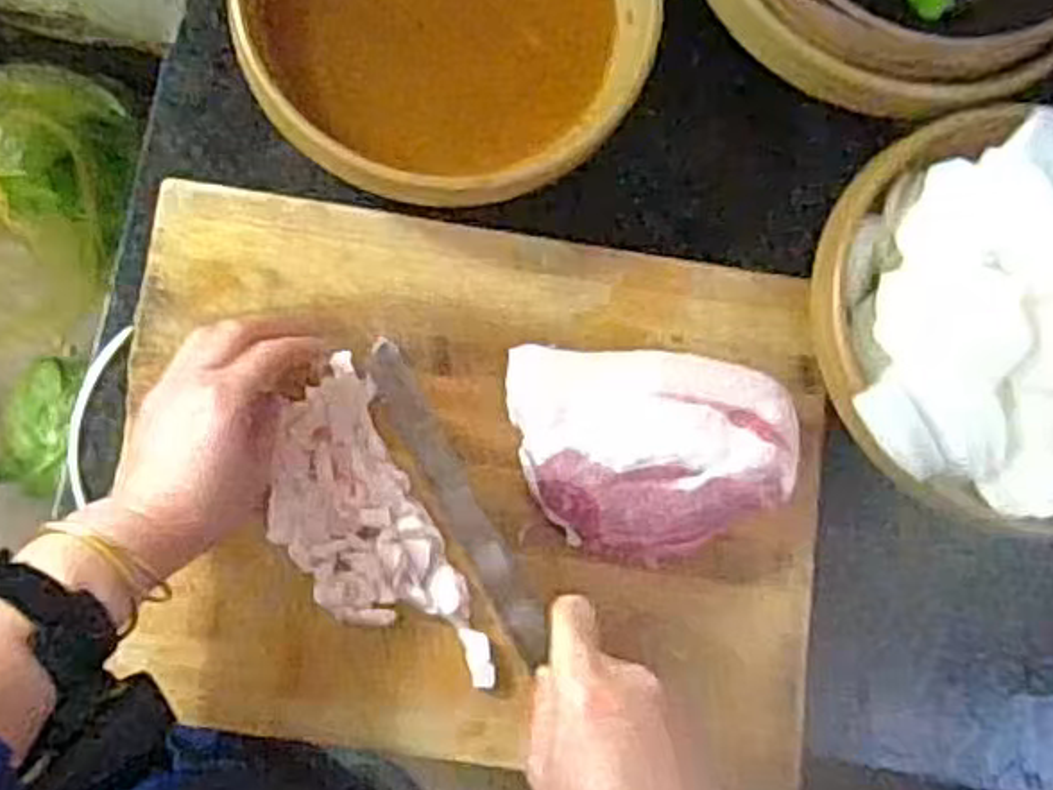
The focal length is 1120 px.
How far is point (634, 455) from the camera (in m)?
0.566
